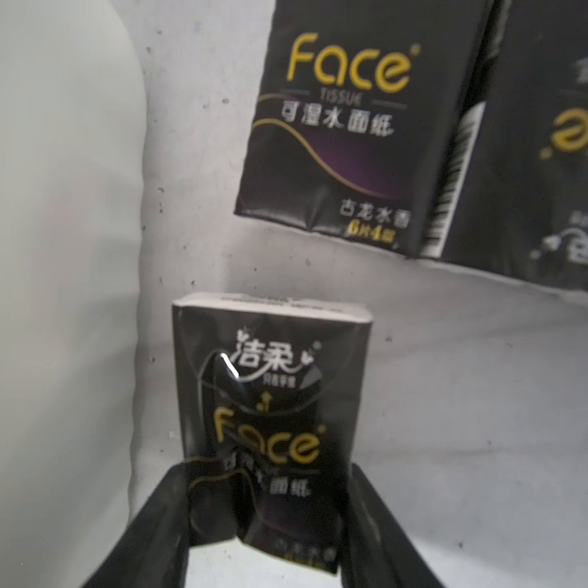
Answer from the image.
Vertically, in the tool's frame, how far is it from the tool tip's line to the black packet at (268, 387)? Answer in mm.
Up by 36 mm
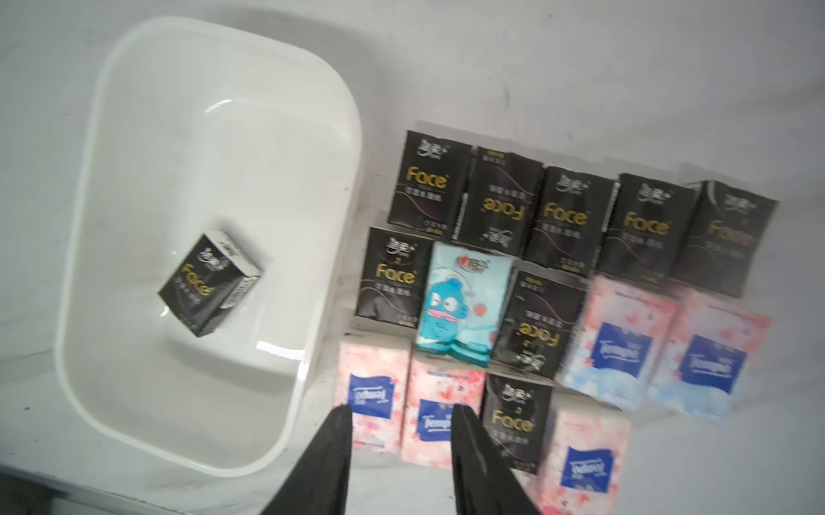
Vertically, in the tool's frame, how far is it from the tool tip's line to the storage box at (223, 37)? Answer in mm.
Up by 120 mm
